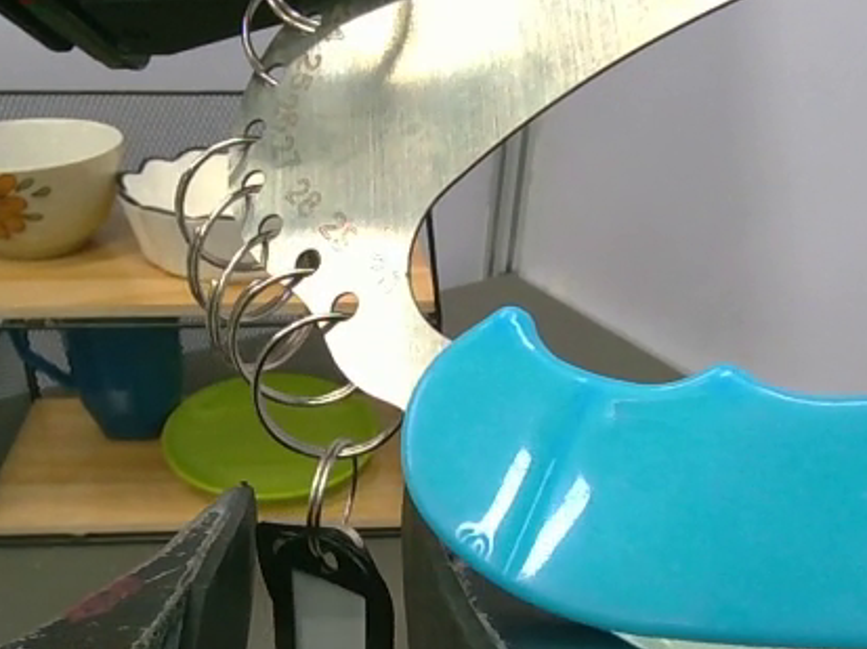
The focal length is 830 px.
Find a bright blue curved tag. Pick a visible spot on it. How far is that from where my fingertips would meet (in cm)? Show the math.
Where the fingertips would meet: pixel (329, 505), depth ≈ 14.9 cm
Bright blue curved tag: pixel (712, 507), depth ≈ 7.8 cm
Forward = object depth - fingertip depth = 7.8 - 14.9 = -7.1 cm
Right of the fingertips ≈ 3.8 cm
Down from the fingertips ≈ -0.9 cm
Straight-line distance = sqrt(forward^2 + right^2 + down^2) = sqrt((-7.1)^2 + 3.8^2 + (-0.9)^2) = 8.1 cm
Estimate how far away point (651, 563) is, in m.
0.08
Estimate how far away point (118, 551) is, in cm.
52.5
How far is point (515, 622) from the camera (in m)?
0.09
